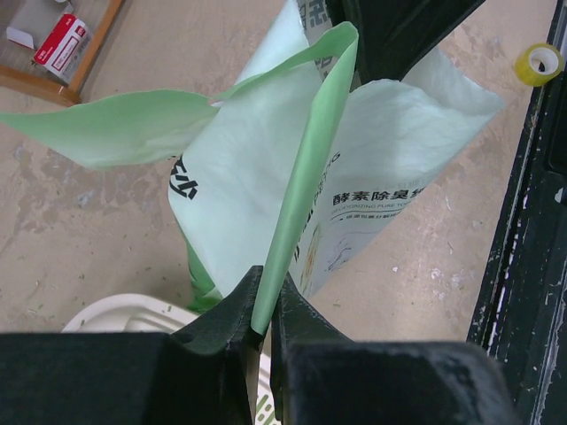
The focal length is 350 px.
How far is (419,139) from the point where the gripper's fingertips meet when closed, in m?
0.117

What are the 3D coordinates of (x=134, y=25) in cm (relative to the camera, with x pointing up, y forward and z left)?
(24.2, 43.4, 19.6)

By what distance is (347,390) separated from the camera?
3.1 centimetres

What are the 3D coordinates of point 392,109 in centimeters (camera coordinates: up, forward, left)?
(5.7, 18.4, -5.6)

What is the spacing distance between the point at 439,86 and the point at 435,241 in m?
0.233

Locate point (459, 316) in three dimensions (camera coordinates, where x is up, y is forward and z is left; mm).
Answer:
(-112, 381, -191)

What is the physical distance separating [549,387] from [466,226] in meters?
0.187

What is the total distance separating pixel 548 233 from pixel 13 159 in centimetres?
63.2

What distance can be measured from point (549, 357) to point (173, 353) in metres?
0.462

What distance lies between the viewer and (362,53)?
0.575 feet

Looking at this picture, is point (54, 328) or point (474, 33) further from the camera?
point (474, 33)

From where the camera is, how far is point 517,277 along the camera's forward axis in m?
0.384

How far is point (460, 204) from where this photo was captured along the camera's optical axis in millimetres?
400

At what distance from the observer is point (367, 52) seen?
176 mm

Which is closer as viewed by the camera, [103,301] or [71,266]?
[103,301]

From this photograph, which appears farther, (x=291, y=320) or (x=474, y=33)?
(x=474, y=33)

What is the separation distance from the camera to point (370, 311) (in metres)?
0.380

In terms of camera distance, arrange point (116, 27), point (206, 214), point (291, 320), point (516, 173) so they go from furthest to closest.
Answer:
point (116, 27) → point (516, 173) → point (206, 214) → point (291, 320)

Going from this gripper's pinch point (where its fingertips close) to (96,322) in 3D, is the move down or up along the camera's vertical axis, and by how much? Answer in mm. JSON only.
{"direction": "down", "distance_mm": 65}

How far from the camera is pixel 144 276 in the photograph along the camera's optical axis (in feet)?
1.262

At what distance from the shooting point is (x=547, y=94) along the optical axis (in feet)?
1.383

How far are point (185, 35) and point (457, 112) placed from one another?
1.214 ft

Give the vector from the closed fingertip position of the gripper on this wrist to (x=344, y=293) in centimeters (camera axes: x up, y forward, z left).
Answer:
(-6.2, 23.5, -7.1)

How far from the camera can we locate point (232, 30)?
1.422 ft

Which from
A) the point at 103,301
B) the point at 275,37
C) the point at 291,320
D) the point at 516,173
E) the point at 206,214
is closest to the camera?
the point at 291,320

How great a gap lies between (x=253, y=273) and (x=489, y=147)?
0.392m

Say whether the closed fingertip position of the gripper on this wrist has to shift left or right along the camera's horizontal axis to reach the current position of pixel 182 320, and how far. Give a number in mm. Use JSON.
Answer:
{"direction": "left", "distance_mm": 83}
